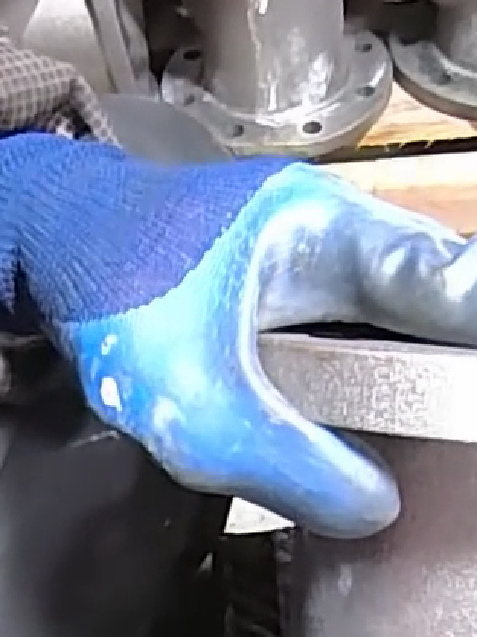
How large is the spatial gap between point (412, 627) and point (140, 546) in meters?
0.134

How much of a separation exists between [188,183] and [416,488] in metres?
0.097

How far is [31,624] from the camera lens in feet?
1.116

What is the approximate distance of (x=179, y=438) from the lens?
0.663 ft

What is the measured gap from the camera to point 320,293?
210 millimetres

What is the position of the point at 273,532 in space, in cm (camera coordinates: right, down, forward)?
(2.0, 11.8, 50.4)

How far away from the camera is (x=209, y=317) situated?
0.681ft

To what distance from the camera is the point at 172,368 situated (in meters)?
0.205

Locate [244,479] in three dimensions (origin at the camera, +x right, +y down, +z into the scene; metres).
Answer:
(0.002, 0.035, 0.201)

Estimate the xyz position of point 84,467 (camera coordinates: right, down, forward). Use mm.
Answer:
(-52, 51, 318)

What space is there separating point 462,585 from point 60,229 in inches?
5.35

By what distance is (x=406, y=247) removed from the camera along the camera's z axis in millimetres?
203

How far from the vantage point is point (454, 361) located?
185 mm

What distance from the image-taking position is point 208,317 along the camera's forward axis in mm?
208

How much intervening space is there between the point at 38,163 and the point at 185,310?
0.073 m

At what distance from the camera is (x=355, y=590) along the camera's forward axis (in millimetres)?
248
